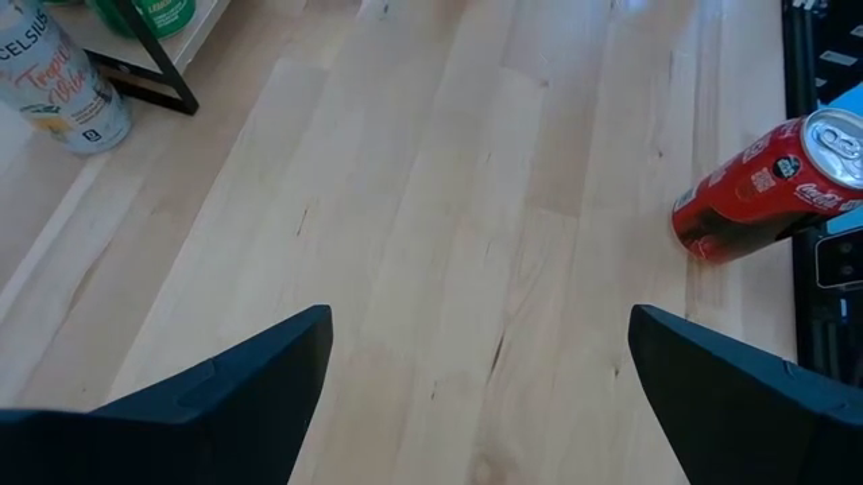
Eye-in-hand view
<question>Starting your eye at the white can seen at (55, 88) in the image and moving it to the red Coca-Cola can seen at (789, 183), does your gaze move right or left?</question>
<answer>Right.</answer>
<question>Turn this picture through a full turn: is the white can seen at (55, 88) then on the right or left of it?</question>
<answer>Left.</answer>
